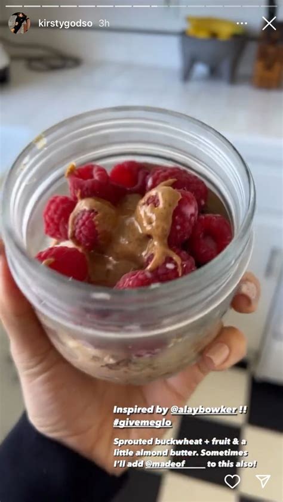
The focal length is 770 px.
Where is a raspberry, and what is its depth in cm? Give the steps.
Location: (157, 272)
Edge pixels: (115, 286), (194, 260)
Apparent size = sqrt((194 - 115)^2 + (286 - 260)^2) = 83 px
Real size ≈ 2.8 cm
Distance from the camera = focal length * real size / apparent size = 770 * 2.8 / 83 = 26.0 cm
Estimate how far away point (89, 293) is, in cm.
25.1
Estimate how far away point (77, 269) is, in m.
0.271
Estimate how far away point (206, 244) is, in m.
0.274
